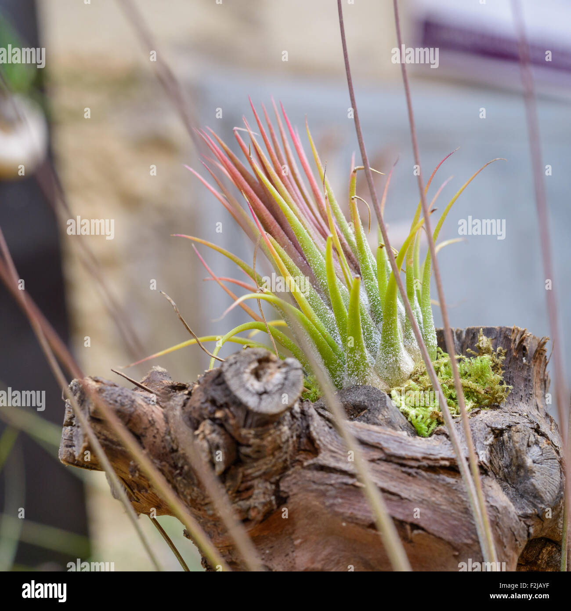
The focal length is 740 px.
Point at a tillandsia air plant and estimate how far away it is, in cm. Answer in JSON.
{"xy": [331, 274], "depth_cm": 20.8}
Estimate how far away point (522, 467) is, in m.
0.199
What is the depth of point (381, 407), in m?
0.203
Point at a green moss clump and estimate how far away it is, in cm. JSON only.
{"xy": [472, 385], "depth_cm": 22.2}
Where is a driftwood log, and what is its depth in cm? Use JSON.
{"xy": [319, 470], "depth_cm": 18.3}
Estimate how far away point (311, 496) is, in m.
0.182
